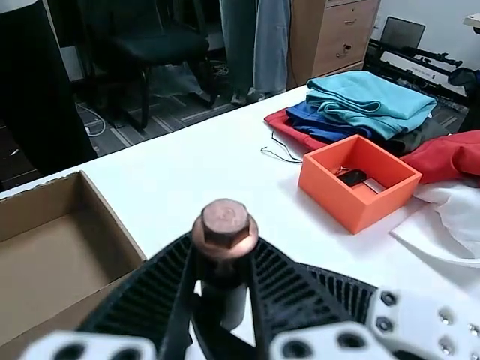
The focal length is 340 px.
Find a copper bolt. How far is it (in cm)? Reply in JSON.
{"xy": [223, 232], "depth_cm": 11.2}
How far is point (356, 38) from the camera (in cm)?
207.4
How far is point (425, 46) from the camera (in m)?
2.49
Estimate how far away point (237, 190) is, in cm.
44.7
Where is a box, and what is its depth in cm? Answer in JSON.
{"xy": [357, 206], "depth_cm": 37.7}
